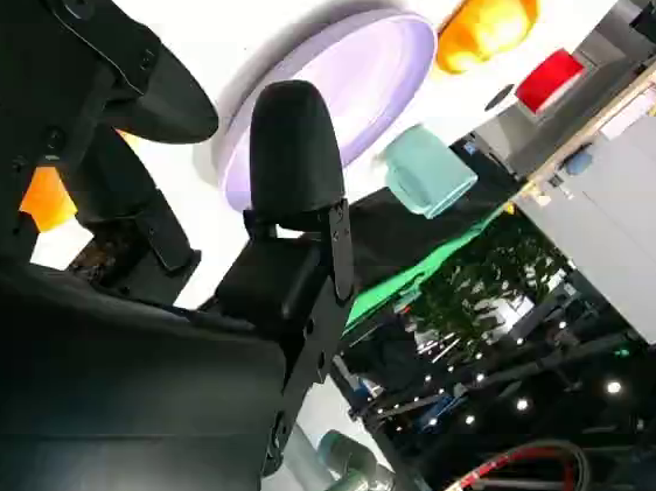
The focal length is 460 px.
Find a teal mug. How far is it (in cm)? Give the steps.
Pixel: (430, 172)
Edges: (397, 199), (448, 148)
Size in pixels = √((448 - 397)² + (199 - 148)²) = 72 px
True size ≈ 8.6 cm
Distance = focal length × true size / size in pixels = 460 × 8.6 / 72 = 54.9 cm
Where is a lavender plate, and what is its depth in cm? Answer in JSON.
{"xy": [363, 65], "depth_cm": 34.3}
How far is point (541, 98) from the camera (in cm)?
70.5
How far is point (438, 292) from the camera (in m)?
4.083
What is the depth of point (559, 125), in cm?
183.6
